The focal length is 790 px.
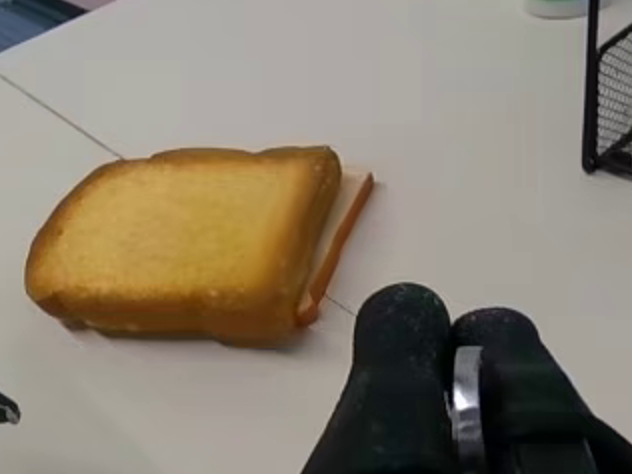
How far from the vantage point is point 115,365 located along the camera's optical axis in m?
0.355

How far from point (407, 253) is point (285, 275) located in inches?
2.77

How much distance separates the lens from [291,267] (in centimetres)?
34.3

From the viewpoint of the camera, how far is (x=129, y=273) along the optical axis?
0.360 m

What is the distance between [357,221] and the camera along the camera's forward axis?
405 millimetres

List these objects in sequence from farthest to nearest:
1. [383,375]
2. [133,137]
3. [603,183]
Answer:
[133,137], [603,183], [383,375]

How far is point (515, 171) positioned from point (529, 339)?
1.118ft

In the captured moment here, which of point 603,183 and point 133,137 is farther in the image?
point 133,137

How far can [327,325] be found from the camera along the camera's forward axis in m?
0.349

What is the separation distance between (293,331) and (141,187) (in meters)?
0.117

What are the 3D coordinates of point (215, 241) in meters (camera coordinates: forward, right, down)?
(0.361, -0.045, 0.003)

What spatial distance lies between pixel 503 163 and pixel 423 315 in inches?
13.72

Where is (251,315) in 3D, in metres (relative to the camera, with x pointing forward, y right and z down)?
(0.330, -0.026, 0.033)

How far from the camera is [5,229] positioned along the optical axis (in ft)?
1.513

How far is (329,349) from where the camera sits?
33.8 centimetres

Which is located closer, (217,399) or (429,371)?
(429,371)

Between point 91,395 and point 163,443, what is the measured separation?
0.049 m

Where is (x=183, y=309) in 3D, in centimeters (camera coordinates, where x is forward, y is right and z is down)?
(34.2, -5.6, 3.1)

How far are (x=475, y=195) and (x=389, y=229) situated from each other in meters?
0.049

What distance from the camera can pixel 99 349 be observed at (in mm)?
366

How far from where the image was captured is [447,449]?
64 millimetres

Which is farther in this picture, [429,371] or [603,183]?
[603,183]

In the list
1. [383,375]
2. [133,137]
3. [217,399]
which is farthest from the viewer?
[133,137]
